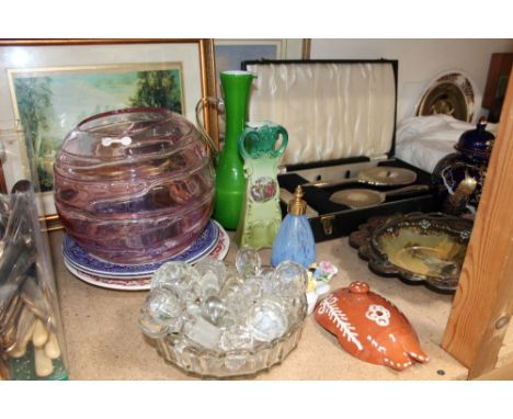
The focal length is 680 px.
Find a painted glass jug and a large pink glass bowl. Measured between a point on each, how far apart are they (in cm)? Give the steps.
Painted glass jug: at (261, 183), depth: about 112.0 cm
Large pink glass bowl: at (134, 184), depth: about 102.7 cm
Offset in the image plane: about 19.3 cm
Depth offset = 112.0 - 102.7 = 9.3 cm
Total distance = sqrt(offset in the image plane^2 + depth offset^2) = sqrt(19.3^2 + 9.3^2) = 21.4 cm
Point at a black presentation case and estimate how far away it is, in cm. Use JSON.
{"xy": [350, 108], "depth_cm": 148.1}
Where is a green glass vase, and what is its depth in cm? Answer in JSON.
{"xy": [230, 149], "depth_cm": 118.1}
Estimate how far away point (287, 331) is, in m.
0.902
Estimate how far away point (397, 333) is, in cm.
93.7
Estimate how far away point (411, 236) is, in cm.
117.5
